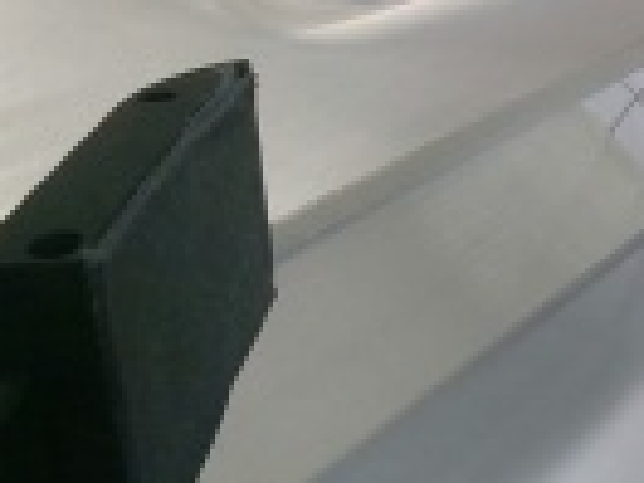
I'm trying to figure out if pixel (431, 75) or pixel (26, 397) is closer to the camera. Which? Answer in a sentence. Comparing pixel (431, 75) and pixel (26, 397), the smaller distance from the camera belongs to pixel (26, 397).
I'm trying to figure out if pixel (36, 7) or pixel (626, 290) is closer to the camera. Which? Answer in a sentence. Comparing pixel (36, 7) and pixel (626, 290), the smaller distance from the camera belongs to pixel (36, 7).
I'm trying to figure out if pixel (2, 426) or pixel (509, 51) is closer to the camera. Which? Answer in a sentence. Comparing pixel (2, 426) and pixel (509, 51), the smaller distance from the camera belongs to pixel (2, 426).
Please tell me the depth of pixel (451, 124) as seen from the camera. Answer in a sentence. The distance between the lens and pixel (451, 124) is 17 cm.
I want to know how far pixel (431, 75) is from pixel (2, 426). Answer in a sentence. The 3D distance between pixel (431, 75) and pixel (2, 426) comes to 11 cm.
